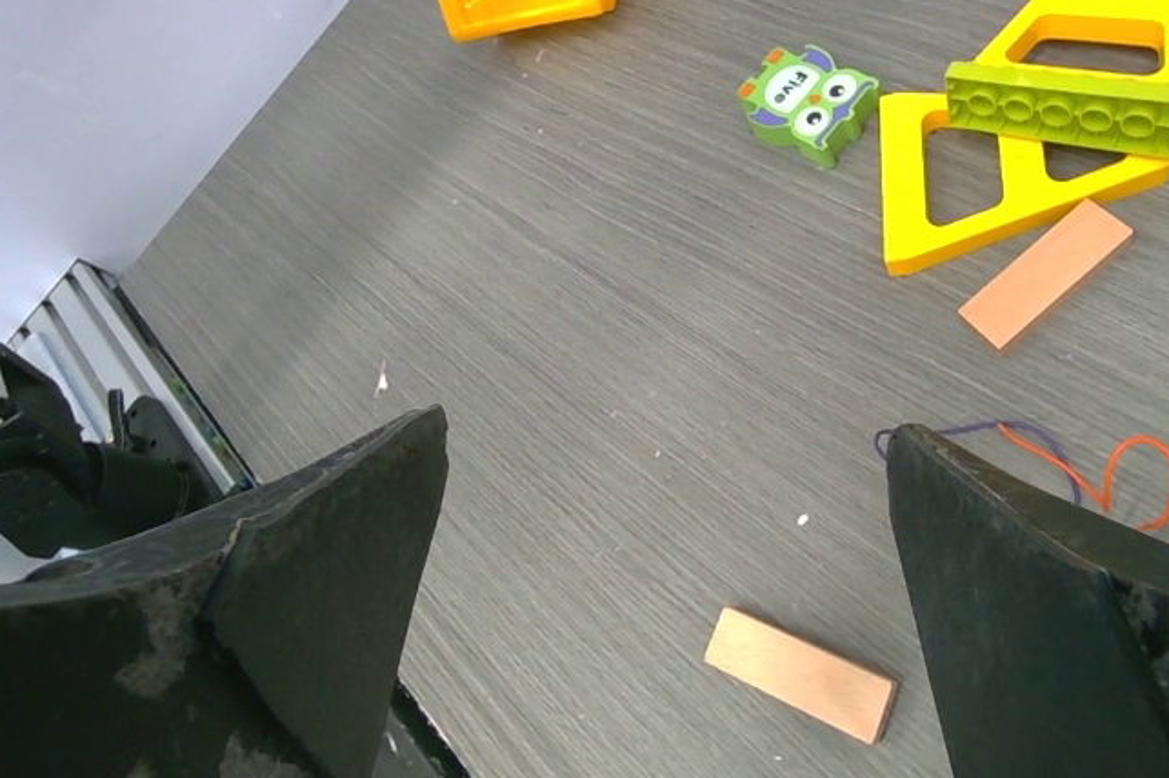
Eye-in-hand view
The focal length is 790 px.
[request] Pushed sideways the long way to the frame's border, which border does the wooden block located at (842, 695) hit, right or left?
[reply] Left
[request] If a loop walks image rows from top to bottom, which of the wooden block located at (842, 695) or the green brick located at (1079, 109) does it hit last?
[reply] The wooden block
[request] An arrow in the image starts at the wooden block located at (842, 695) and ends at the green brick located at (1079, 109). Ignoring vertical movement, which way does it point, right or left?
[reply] Right
